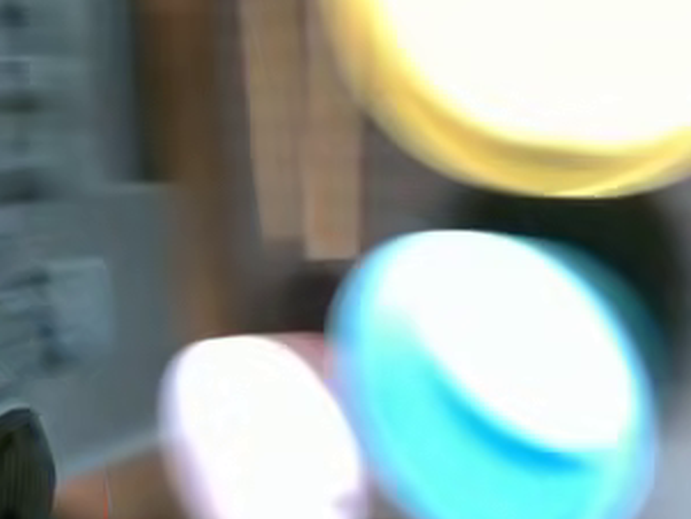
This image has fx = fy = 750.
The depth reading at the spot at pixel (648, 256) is 258 mm.
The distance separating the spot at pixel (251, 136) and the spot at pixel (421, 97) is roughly 115 mm.
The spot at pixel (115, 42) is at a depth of 424 mm.
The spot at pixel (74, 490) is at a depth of 612 mm.
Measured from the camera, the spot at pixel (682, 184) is 245 mm away.
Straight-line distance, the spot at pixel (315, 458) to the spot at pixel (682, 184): 208 mm.
